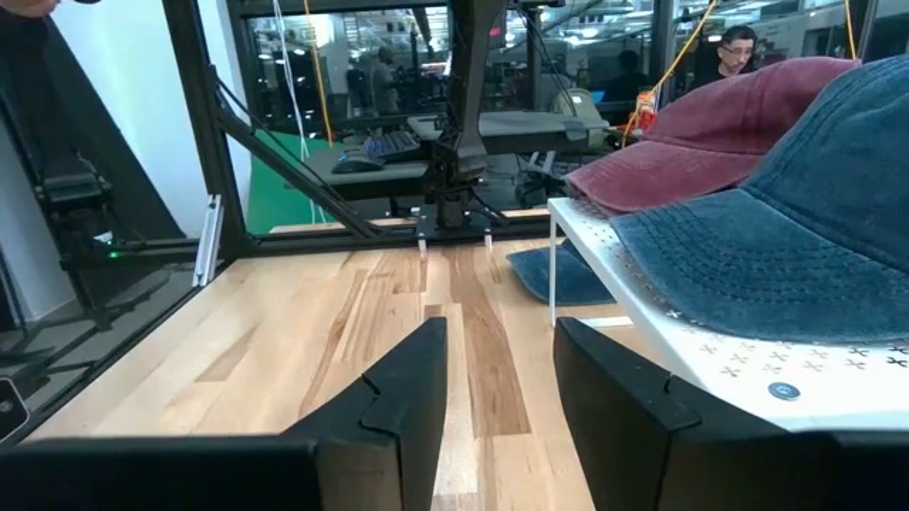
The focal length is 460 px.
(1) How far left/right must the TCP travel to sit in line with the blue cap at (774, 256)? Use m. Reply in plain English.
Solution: I need to move sideways to line up with the blue cap at (774, 256), and the move is 0.129 m right.
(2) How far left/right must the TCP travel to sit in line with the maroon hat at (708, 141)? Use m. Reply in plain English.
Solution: I need to move sideways to line up with the maroon hat at (708, 141), and the move is 0.171 m right.
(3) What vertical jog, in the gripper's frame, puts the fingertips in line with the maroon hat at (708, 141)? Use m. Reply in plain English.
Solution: In the end effector's frame, the maroon hat at (708, 141)'s up/down displacement from the approach line is 0.017 m up.
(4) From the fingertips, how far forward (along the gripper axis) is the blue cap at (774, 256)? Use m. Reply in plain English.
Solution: In the gripper's forward direction, the gap from the tips to the blue cap at (774, 256) measures 0.098 m.
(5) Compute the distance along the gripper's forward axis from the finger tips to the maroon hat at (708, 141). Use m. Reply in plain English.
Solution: Only counting the approach direction, the maroon hat at (708, 141) is forward of the fingertip plane by 0.255 m.
